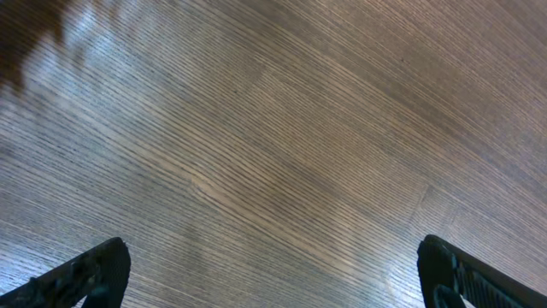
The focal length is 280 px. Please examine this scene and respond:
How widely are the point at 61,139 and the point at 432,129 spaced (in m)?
0.27

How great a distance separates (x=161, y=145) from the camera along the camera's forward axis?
17.6 centimetres

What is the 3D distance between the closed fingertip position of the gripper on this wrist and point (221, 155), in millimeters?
101

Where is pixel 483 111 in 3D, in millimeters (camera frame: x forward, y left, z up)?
(244, -188, 39)

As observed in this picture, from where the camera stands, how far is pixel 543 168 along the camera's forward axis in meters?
0.26

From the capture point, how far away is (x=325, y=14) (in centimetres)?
20.8

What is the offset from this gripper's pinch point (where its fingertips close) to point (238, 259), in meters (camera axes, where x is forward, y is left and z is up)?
(0.090, 0.021, -0.036)

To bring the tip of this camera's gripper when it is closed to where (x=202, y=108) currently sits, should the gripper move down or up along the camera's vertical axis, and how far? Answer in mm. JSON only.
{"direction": "up", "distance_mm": 65}

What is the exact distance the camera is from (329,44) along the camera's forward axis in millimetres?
208

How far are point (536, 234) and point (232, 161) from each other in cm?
28.9

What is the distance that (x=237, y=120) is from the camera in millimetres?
188

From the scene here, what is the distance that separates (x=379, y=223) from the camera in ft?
0.70

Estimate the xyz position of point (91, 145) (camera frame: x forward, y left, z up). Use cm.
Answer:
(16.6, 10.9, 0.6)

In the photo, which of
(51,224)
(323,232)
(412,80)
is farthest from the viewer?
(412,80)

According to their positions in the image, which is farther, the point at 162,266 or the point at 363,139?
the point at 363,139

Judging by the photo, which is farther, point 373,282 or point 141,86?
point 373,282

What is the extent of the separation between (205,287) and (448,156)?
0.22m

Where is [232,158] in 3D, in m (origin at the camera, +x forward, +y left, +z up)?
(0.187, 0.027, -0.002)

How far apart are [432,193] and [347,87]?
11.3 cm

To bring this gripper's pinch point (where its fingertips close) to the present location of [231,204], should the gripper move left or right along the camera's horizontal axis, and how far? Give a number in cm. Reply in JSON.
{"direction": "left", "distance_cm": 2.6}

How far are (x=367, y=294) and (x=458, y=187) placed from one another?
0.391 feet

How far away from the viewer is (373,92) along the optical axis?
21.6 cm

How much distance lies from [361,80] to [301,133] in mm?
65

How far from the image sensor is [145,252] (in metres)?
0.17

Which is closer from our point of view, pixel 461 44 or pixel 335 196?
pixel 335 196

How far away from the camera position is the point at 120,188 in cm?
16.9

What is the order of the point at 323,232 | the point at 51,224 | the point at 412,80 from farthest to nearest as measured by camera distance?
the point at 412,80 → the point at 323,232 → the point at 51,224
